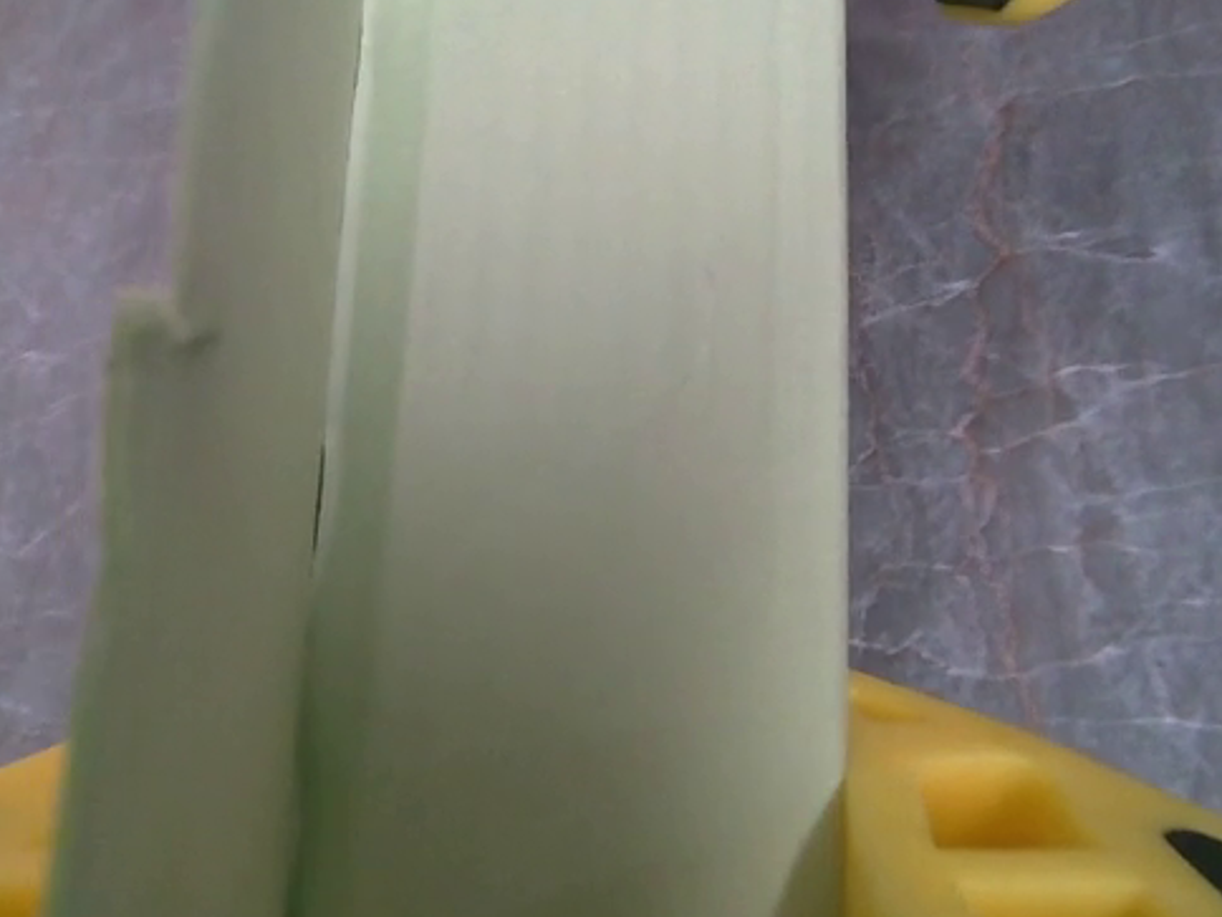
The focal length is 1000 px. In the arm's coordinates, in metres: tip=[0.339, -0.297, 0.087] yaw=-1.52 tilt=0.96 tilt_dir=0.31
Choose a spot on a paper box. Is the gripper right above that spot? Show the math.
Paper box: at (581, 347)
Spot straight below the gripper: (555, 713)
Offset right in the picture ≈ 0.018 m
Offset up in the picture ≈ 0.017 m
Picture right, in the arm's axes = (cos(yaw), sin(yaw)) = (cos(-1.52), sin(-1.52)) = (0.051, -0.999)
Picture up, in the arm's axes = (-sin(yaw), cos(yaw)) = (0.999, 0.051)
Move = offset right × picture right + offset up × picture up = 0.018 × (0.051, -0.999) + 0.017 × (0.999, 0.051) = (0.018, -0.017) m
Target = tip + move = (0.339, -0.297) + (0.018, -0.017) = (0.357, -0.314) m
Length of the move = √(0.018² + (-0.017)²) = 0.025 m
Lined up (within 0.02 m)? 0.025 ≥ 0.02, so no
